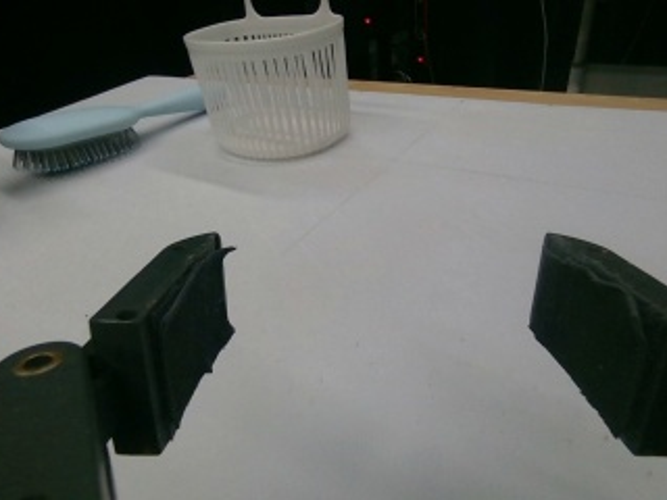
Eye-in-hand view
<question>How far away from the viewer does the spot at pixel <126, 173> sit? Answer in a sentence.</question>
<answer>By my estimate, the spot at pixel <126, 173> is 39.4 cm from the camera.</answer>
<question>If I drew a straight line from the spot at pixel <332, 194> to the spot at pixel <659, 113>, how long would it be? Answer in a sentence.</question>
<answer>distance from the spot at pixel <332, 194> to the spot at pixel <659, 113> is roughly 27.9 cm</answer>
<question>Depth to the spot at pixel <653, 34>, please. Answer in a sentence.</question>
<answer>The spot at pixel <653, 34> sits 131.0 cm from the camera.</answer>
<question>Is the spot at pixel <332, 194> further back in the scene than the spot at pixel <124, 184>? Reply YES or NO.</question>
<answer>NO</answer>
